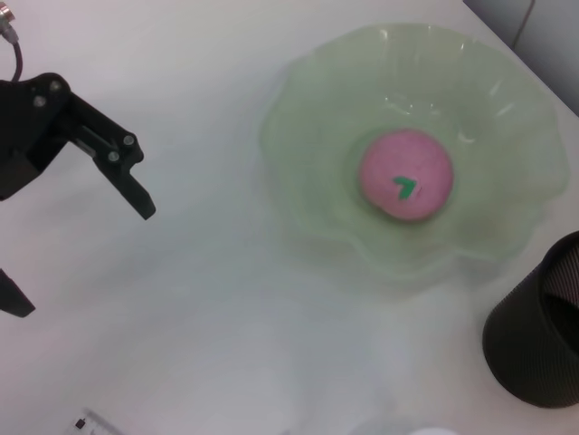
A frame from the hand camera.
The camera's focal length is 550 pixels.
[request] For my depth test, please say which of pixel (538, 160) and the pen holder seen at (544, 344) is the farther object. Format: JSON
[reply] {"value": "pixel (538, 160)"}
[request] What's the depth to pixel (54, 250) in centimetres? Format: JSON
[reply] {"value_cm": 41.4}
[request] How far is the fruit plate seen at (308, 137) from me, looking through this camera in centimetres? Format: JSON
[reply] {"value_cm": 43.3}
